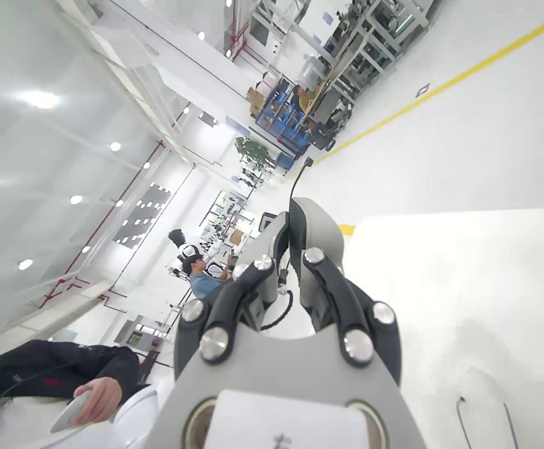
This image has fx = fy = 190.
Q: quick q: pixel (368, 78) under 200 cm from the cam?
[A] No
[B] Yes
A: [A] No
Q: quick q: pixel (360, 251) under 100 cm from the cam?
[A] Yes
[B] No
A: [A] Yes
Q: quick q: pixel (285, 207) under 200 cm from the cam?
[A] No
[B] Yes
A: [A] No
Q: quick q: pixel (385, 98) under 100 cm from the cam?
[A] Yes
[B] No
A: [B] No
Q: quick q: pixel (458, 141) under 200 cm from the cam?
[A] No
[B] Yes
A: [B] Yes
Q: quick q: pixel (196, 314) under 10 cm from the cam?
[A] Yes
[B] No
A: [A] Yes
